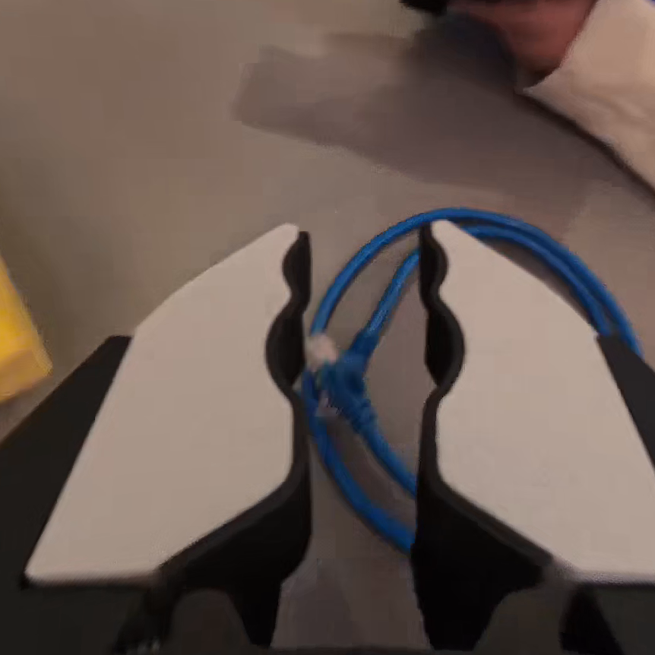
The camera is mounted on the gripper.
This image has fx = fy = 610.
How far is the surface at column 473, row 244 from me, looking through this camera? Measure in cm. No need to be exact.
11
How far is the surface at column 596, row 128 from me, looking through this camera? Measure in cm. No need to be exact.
33
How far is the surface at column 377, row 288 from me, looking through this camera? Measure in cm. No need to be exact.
28
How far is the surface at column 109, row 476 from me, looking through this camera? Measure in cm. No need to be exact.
8
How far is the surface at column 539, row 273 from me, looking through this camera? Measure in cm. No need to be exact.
30
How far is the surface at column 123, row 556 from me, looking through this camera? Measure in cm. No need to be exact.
7
